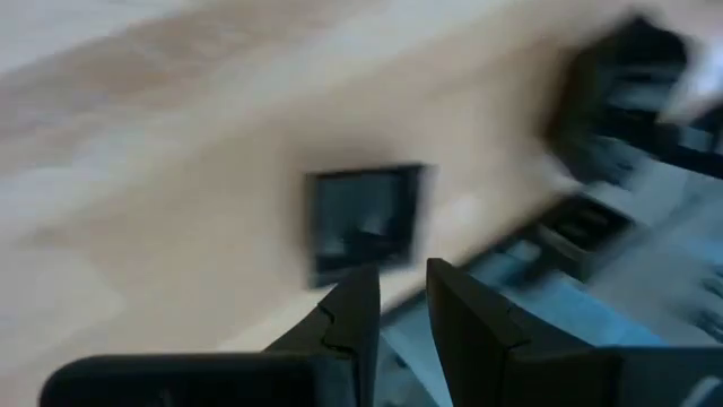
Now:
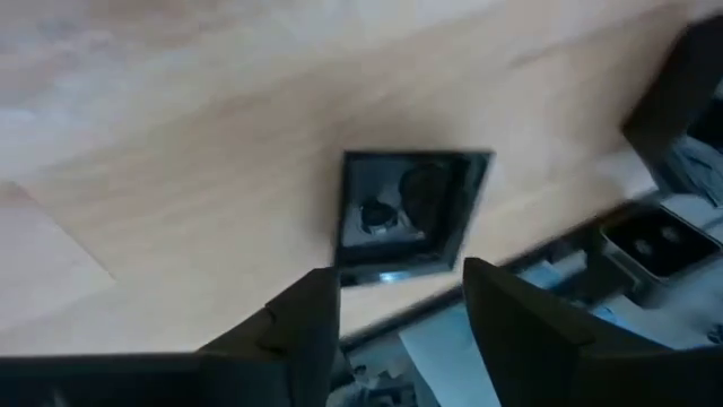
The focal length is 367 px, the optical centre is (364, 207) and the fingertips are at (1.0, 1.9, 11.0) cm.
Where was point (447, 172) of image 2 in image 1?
[398, 183]
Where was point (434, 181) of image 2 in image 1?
[389, 192]
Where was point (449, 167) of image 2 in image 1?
[399, 179]
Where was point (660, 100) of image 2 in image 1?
[561, 109]
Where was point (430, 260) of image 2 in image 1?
[398, 260]
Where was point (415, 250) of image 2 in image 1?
[384, 252]
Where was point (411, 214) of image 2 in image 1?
[373, 220]
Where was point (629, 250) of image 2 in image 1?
[563, 234]
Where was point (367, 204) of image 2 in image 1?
[334, 216]
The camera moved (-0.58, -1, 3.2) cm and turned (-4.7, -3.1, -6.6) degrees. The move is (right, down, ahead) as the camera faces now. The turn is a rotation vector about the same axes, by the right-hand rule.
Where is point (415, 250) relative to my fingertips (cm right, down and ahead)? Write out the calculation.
Match in image 1: (384, 252)
Lens distortion: small
Corrected for the turn = (384, 252) rotated by (4.7, 3.1, 6.6) degrees = (400, 225)
Disparity in y = 225 − 250 = -25 px
Pixels from centre = 225 − 207 = 18 px
Depth = (focal length × move down − pixels from centre × move ahead) / disparity = (367 × (-1) − 18 × 3.2) / (-25) = (-367 − 57.6) / (-25) = -424.6 / (-25) = 17.0 cm
Right of the camera = (x − centre x) × depth / focal length = (415 − 364) × 17.0 / 367 = 2.4 cm
Down from the camera = (y − centre y) × depth / focal length = (250 − 207) × 17.0 / 367 = 2.0 cm
From the fingertips = (right, down, depth) − fingertips = (2.4, 2.0, 17.0) − (1.0, 1.9, 11.0) = (1.4, 0.1, 6.0) cm
Is that point where the fingertips would close? no
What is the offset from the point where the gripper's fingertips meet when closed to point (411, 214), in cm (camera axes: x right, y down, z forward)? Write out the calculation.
Match in image 1: (373, 220)
Lens distortion: small
Corrected for the turn = (373, 220) rotated by (4.7, 3.1, 6.6) degrees = (393, 192)
Disparity in y = 192 − 214 = -22 px
Pixels from centre = 192 − 207 = -15 px
Depth = (focal length × move down − pixels from centre × move ahead) / disparity = (367 × (-1) − (-15) × 3.2) / (-22) = (-367 − (-48)) / (-22) = -319 / (-22) = 14.5 cm
Right of the camera = (x − centre x) × depth / focal length = (411 − 364) × 14.5 / 367 = 1.9 cm
Down from the camera = (y − centre y) × depth / focal length = (214 − 207) × 14.5 / 367 = 0.3 cm
From the fingertips = (right, down, depth) − fingertips = (1.9, 0.3, 14.5) − (1.0, 1.9, 11.0) = (0.9, -1.6, 3.5) cm
Is that point where the fingertips would close? no
